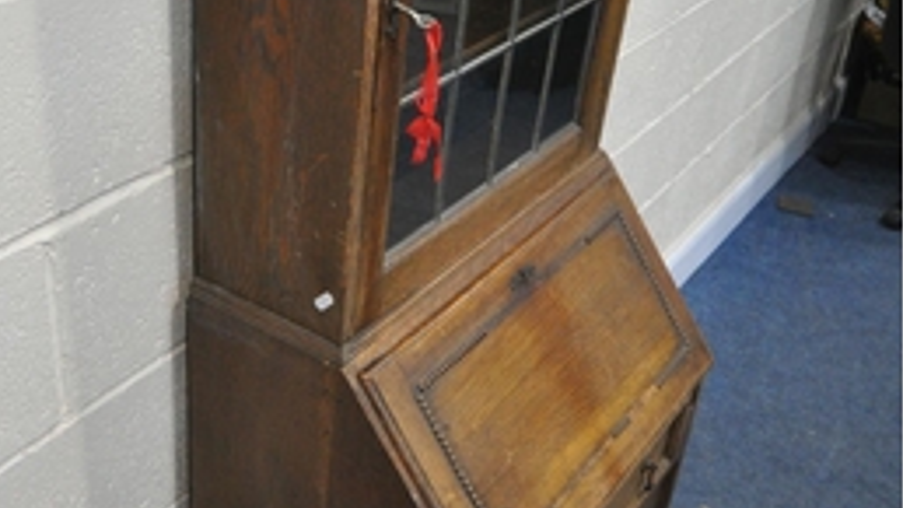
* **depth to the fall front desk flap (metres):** 1.60
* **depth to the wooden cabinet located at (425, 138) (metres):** 1.37
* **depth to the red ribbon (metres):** 1.35
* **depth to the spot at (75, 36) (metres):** 1.32
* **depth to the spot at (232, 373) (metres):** 1.54
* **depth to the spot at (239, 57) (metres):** 1.36
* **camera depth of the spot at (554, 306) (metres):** 1.67
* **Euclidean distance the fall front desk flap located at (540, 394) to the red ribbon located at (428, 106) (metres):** 0.44
